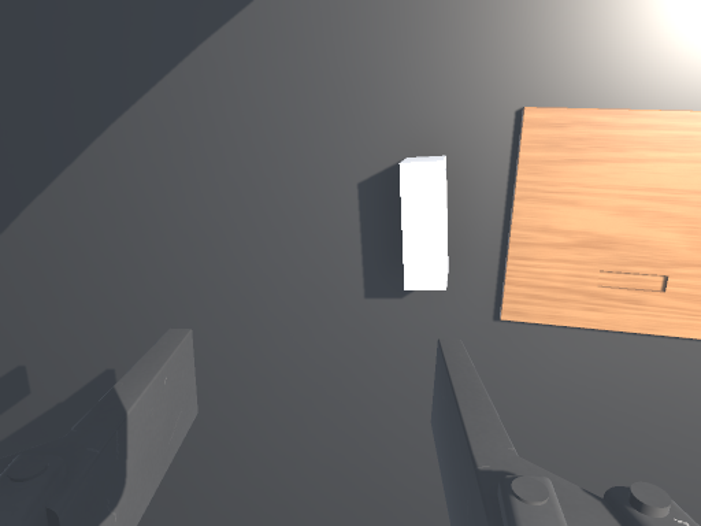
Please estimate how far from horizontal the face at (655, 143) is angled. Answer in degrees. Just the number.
0
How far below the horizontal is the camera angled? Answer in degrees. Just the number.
70
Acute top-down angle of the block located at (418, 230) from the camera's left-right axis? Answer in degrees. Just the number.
86
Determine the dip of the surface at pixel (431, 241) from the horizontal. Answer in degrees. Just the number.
0
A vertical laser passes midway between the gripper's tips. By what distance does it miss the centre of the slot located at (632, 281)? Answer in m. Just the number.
0.177
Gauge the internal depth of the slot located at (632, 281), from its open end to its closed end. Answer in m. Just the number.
0.004
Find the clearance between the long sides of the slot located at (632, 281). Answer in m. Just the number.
0.013
